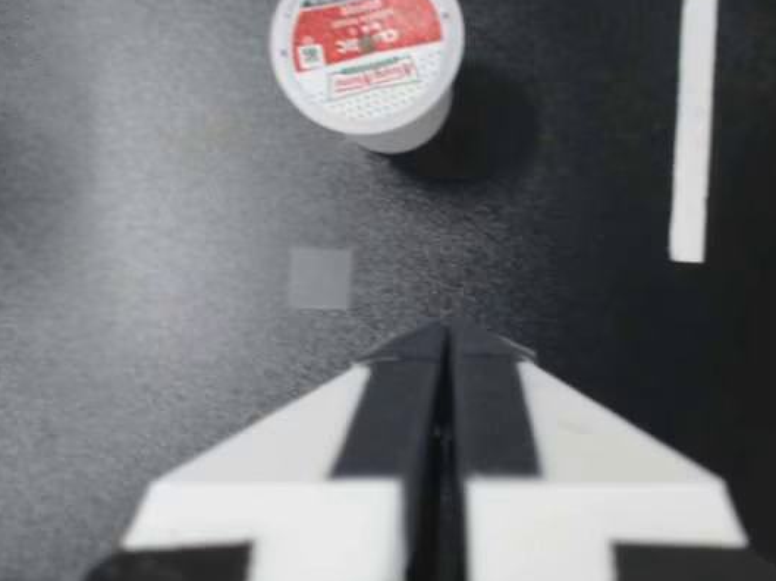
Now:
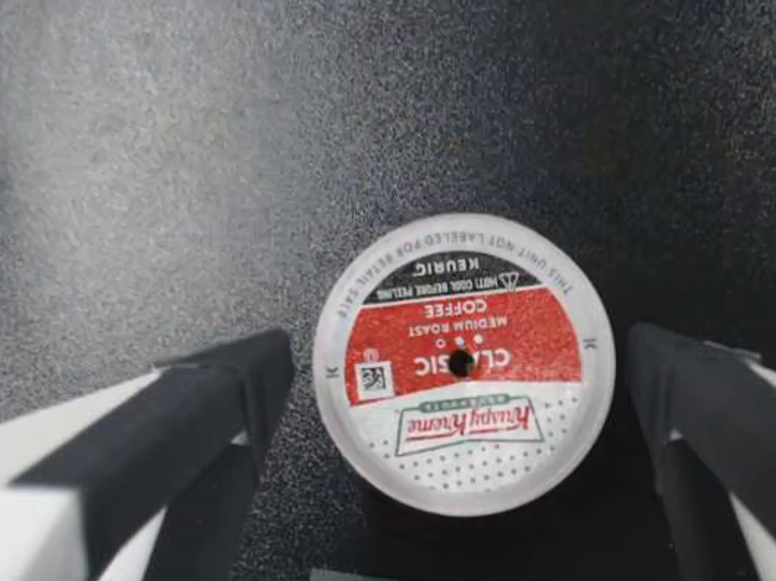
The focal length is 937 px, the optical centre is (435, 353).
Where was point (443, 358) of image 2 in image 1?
[355, 40]
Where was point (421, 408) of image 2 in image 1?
[343, 72]
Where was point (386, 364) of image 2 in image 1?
[318, 46]
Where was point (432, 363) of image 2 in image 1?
[347, 44]
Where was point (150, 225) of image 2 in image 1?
[163, 23]
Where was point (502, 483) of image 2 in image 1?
[397, 109]
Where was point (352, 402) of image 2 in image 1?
[298, 71]
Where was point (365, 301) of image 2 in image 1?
[302, 6]
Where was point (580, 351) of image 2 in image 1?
[439, 22]
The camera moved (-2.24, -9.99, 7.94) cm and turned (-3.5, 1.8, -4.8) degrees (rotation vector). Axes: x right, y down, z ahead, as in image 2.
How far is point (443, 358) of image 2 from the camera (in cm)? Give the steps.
Match in image 1: (355, 40)
Lens distortion: small
Corrected for the turn = (355, 40) rotated by (3.5, -1.8, 4.8) degrees = (353, -33)
Parallax in y = -33 - 358 = -391 px
Pixels from centre = -33 - 353 = -386 px
Depth = (focal length · move down - pixels from centre · move ahead) / parallax = (937 · (-9.99) - (-386) · 7.94) / (-391) = (-9360.63 - (-3064.84)) / (-391) = -6295.79 / (-391) = 16.1 cm
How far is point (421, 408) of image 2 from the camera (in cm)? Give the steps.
Match in image 1: (343, 72)
Lens distortion: small
Corrected for the turn = (343, 72) rotated by (3.5, -1.8, 4.8) degrees = (338, -1)
Parallax in y = -1 - 408 = -409 px
Pixels from centre = -1 - 353 = -354 px
Depth = (focal length · move down - pixels from centre · move ahead) / parallax = (937 · (-9.99) - (-354) · 7.94) / (-409) = (-9360.63 - (-2810.76)) / (-409) = -6549.87 / (-409) = 16.0 cm
